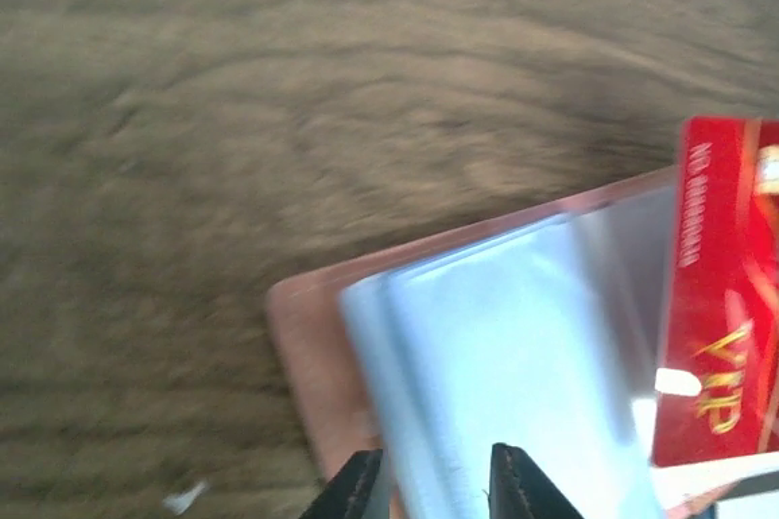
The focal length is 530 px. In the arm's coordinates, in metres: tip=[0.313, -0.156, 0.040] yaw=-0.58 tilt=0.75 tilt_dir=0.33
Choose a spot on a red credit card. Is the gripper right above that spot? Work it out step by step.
Red credit card: at (768, 188)
Going straight down, the gripper lands at: (394, 462)
Offset right in the picture ≈ 0.080 m
Offset up in the picture ≈ 0.062 m
Picture right, in the arm's axes = (cos(yaw), sin(yaw)) = (cos(-0.58), sin(-0.58)) = (0.836, -0.548)
Picture up, in the arm's axes = (-sin(yaw), cos(yaw)) = (0.548, 0.836)
Move = offset right × picture right + offset up × picture up = 0.080 × (0.836, -0.548) + 0.062 × (0.548, 0.836) = (0.101, 0.008) m
New position = tip + move = (0.313, -0.156) + (0.101, 0.008) = (0.414, -0.148) m
Distance to move = √(0.101² + 0.008²) = 0.101 m
Lined up (within 0.02 m)? 0.101 ≥ 0.02, so no
